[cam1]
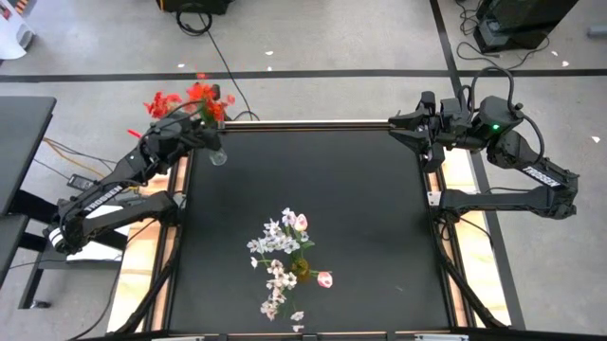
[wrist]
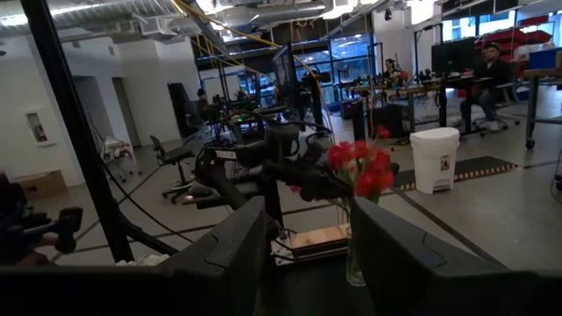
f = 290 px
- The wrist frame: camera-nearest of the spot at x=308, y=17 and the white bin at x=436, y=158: the white bin at x=436, y=158
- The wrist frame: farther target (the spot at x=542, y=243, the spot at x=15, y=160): the spot at x=15, y=160
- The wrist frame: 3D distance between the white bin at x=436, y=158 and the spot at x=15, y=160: 20.7 feet
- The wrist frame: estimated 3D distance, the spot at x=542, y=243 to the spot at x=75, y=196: 18.8 feet
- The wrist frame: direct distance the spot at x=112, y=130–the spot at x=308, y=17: 14.9 feet
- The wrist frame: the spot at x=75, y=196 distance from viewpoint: 14.7 feet
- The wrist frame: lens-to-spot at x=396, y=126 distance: 16.9 feet
